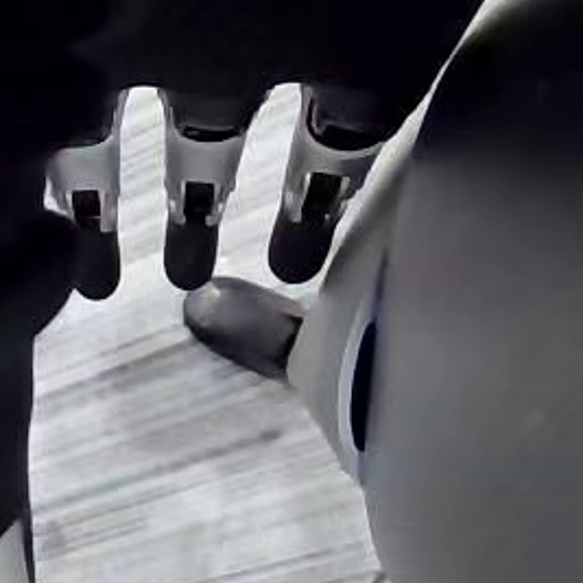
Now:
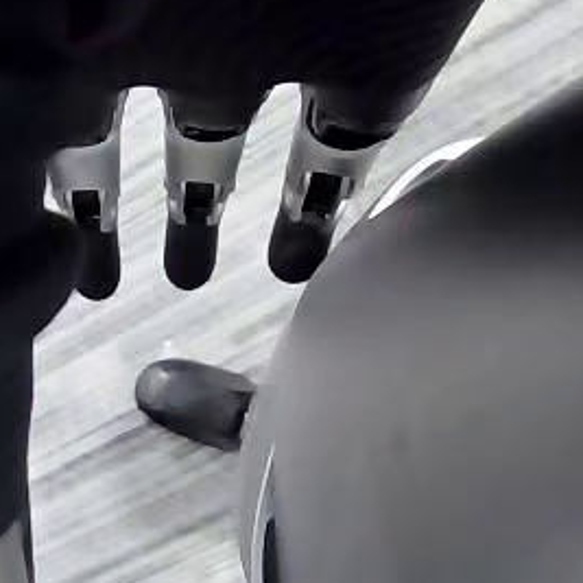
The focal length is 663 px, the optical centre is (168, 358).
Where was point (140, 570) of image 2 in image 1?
[163, 488]
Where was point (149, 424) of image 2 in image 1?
[191, 344]
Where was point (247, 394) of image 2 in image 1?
[299, 318]
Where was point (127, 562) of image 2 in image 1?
[151, 478]
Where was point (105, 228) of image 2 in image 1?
on the gripper
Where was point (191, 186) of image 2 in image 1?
on the gripper
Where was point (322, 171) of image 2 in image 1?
on the gripper
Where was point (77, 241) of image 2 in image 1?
on the gripper
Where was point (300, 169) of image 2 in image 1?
on the gripper
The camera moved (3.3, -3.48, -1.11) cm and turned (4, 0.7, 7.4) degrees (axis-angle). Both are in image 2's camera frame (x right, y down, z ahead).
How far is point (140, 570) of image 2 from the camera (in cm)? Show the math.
Same point in image 1: (163, 488)
Lens distortion: small
Corrected for the turn = (163, 488) rotated by (-4, -0.7, -7.4) degrees = (175, 537)
Shift in x = 175 − 140 = 35 px
Pixels from centre = 175 − 168 = 7 px
Depth = (focal length × move right − pixels from centre × move ahead) ÷ shift = (663 × 3.3 − 7 × (-1.11)) ÷ 35 = (2187.9 − (-7.77)) ÷ 35 = 2195.67 ÷ 35 = 62.7 cm
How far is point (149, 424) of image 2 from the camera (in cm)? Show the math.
Same point in image 1: (191, 344)
Lens distortion: small
Corrected for the turn = (191, 344) rotated by (-4, -0.7, -7.4) degrees = (184, 388)
Shift in y = 388 − 424 = -36 px
Pixels from centre = 388 − 358 = 30 px
Depth = (focal length × move down − pixels from centre × move ahead) ÷ shift = (663 × (-3.48) − 30 × (-1.11)) ÷ (-36) = (-2307.24 − (-33.3)) ÷ (-36) = -2273.94 ÷ (-36) = 63.2 cm
